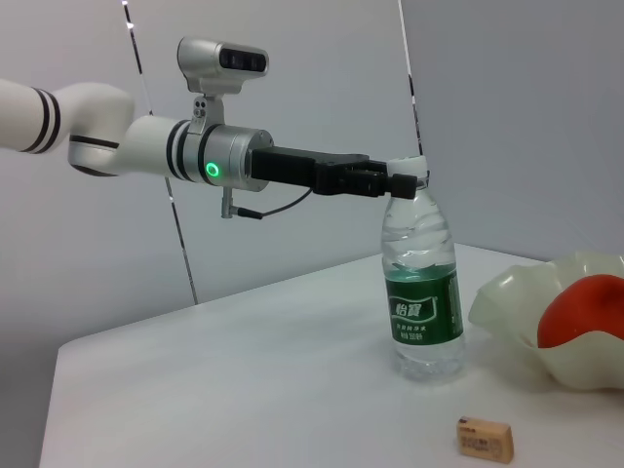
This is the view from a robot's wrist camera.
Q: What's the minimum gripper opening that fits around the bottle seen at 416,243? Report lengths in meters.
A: 0.058m.
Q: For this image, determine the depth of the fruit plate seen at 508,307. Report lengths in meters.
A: 0.536m.
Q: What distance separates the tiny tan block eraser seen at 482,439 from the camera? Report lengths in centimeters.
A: 37.0cm.
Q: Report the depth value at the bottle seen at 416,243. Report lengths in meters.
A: 0.473m.
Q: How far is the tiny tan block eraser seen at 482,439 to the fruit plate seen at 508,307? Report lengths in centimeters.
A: 19.0cm.
